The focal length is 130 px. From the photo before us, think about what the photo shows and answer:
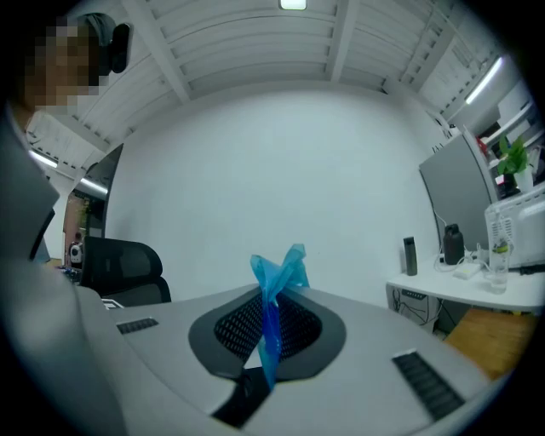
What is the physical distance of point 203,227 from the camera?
2.302ft

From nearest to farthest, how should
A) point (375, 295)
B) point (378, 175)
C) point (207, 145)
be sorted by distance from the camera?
point (375, 295), point (378, 175), point (207, 145)

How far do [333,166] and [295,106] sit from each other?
25.29 inches

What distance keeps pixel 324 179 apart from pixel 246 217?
0.51m

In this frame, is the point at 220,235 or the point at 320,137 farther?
the point at 320,137

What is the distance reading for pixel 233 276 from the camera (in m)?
0.63

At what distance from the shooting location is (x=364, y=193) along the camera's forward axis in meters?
0.69

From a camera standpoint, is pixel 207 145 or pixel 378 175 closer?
pixel 378 175

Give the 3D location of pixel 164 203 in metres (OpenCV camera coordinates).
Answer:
(-0.761, -0.086, 0.756)

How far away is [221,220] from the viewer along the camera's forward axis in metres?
0.70

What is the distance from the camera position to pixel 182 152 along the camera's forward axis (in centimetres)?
84.4

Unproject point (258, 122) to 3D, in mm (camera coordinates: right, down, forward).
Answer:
(-103, -715, 849)

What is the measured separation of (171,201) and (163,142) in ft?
2.27

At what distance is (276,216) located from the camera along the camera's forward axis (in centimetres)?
69.1

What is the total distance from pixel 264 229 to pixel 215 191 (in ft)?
1.26

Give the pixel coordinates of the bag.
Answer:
[274,285]

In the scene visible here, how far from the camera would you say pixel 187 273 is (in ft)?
2.13

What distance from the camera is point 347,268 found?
608 mm
